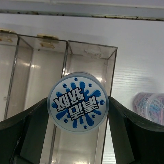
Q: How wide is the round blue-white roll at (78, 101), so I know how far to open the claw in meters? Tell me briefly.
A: Approximately 0.063 m.
